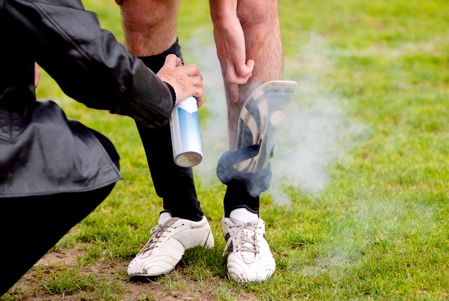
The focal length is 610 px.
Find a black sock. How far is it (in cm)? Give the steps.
Position in the image: (239, 198)
Endpoints: (225, 194), (259, 205)
Span in the image = √((259 − 225)² + (205 − 194)²) = 36 px
True span ≈ 9.5 cm
Distance = focal length × true span ÷ span in the image = 610 × 9.5 ÷ 36 = 161.0 cm
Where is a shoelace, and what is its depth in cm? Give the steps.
Position in the image: (157, 234)
Endpoints: (140, 253), (173, 217)
Span in the image = √((173 − 140)² + (253 − 217)²) = 49 px
True span ≈ 12.6 cm
Distance = focal length × true span ÷ span in the image = 610 × 12.6 ÷ 49 = 156.9 cm
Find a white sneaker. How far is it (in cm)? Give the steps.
Position in the image: (169, 244)
Endpoints: (128, 273), (206, 219)
Span in the image = √((206 − 128)² + (273 − 219)²) = 95 px
True span ≈ 24.2 cm
Distance = focal length × true span ÷ span in the image = 610 × 24.2 ÷ 95 = 155.4 cm
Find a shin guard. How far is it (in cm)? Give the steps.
Position in the image: (257, 137)
Endpoints: (240, 181), (279, 80)
Span in the image = √((279 − 240)² + (181 − 80)²) = 108 px
True span ≈ 27.3 cm
Distance = focal length × true span ÷ span in the image = 610 × 27.3 ÷ 108 = 154.2 cm
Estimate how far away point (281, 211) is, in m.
1.86
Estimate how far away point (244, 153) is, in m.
1.56
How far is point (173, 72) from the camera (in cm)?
135.6
